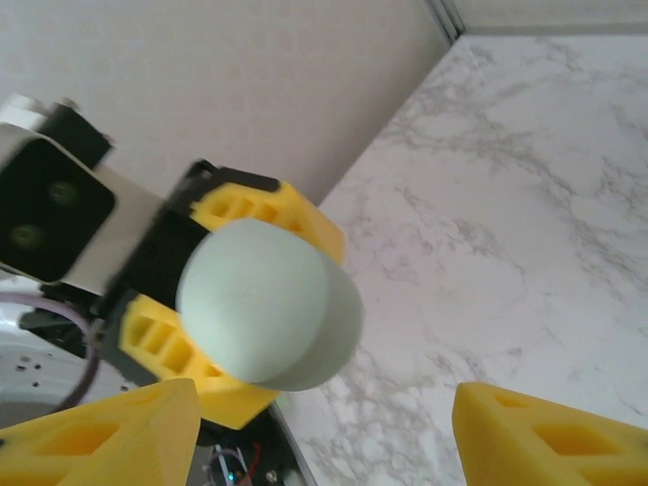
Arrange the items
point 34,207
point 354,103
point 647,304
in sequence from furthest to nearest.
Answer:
point 354,103
point 647,304
point 34,207

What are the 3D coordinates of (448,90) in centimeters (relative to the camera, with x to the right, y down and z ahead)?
(22.1, -27.7, 70.9)

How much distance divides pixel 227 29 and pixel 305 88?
0.549 feet

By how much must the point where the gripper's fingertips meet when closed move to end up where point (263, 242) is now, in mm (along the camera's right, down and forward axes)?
(-17, -36, 14)

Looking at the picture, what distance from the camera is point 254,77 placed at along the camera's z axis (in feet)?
2.234

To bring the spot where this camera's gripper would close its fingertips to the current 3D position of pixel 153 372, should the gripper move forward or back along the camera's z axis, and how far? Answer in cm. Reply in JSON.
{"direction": "forward", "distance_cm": 4.1}

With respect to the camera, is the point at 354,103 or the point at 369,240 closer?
the point at 369,240

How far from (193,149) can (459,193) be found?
17.31 inches

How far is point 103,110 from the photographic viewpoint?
591 millimetres

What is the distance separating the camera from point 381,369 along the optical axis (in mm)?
508

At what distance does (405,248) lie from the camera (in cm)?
58.4

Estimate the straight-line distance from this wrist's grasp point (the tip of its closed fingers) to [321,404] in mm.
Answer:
479

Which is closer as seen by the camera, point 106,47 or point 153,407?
point 153,407

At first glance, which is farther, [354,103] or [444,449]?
[354,103]

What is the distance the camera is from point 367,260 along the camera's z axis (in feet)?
2.040

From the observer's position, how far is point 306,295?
0.096 meters

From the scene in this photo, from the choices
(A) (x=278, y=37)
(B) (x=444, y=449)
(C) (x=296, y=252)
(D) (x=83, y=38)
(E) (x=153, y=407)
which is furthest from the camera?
(A) (x=278, y=37)

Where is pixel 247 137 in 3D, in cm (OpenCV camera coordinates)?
(-13.8, -19.6, 71.9)

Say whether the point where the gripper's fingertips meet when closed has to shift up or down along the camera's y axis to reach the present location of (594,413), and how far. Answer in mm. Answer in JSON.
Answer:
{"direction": "down", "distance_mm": 112}

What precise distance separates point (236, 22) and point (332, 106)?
230mm

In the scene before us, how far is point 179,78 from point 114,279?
55.5 centimetres

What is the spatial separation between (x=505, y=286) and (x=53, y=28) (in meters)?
0.661

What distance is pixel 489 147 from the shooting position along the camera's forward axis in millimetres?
580

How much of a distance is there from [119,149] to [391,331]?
497mm

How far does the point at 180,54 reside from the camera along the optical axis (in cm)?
61.0

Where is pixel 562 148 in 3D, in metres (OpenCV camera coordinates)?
(0.302, -0.124, 0.502)

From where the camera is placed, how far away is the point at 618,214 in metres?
0.419
